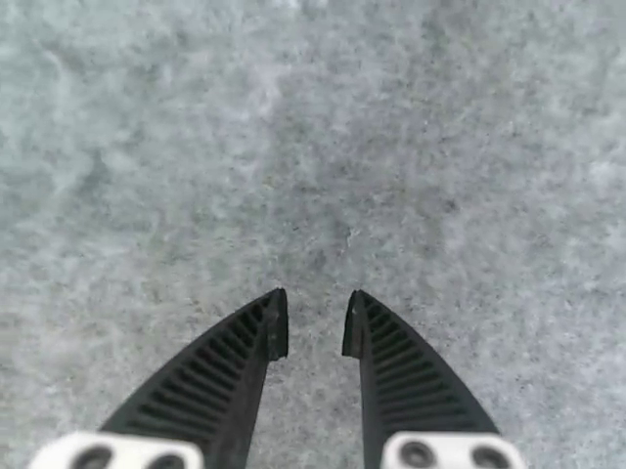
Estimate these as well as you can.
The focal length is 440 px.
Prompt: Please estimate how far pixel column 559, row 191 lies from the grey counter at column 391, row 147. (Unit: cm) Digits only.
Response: 5.9

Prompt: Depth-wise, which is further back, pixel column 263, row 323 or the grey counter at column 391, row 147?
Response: grey counter at column 391, row 147

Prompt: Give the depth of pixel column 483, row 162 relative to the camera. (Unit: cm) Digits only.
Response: 14.5

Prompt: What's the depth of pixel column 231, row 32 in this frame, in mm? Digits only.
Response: 133

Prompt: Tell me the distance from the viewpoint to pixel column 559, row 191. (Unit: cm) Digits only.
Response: 14.9

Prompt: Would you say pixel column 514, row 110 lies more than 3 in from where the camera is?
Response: yes

